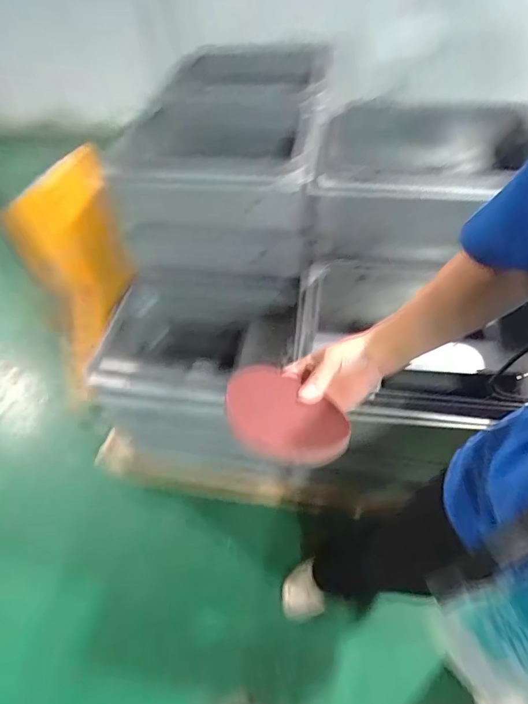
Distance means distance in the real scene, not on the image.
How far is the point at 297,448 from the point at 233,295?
74.5 cm

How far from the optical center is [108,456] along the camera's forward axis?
47.10 inches

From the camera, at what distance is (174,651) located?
4.167 feet

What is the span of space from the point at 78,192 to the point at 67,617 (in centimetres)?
128.4

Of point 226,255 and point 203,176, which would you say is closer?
point 203,176

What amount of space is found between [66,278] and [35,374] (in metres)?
0.47

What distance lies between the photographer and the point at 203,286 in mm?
1020

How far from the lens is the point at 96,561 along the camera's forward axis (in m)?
1.37

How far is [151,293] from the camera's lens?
1.03 metres

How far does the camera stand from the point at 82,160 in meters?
0.96

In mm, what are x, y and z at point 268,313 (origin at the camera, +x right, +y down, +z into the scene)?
(12, -97, 1028)

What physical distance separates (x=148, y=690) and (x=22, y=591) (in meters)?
0.51

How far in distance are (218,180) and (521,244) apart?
62.0 centimetres

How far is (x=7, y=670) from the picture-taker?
1.21 m

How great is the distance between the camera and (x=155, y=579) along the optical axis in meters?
1.38

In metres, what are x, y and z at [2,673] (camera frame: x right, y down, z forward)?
(-0.772, 0.948, 1.206)

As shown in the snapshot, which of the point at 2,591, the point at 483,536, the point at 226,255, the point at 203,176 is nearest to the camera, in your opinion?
the point at 483,536

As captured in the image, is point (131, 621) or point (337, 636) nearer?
point (337, 636)

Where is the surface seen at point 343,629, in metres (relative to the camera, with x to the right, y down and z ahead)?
(0.204, 0.712, 1.047)

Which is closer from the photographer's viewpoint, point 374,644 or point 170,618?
point 374,644

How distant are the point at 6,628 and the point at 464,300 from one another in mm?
1606

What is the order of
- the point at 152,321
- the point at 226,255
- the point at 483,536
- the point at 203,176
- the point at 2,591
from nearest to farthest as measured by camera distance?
the point at 483,536 < the point at 203,176 < the point at 226,255 < the point at 152,321 < the point at 2,591

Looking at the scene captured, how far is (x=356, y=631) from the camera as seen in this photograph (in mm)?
1043
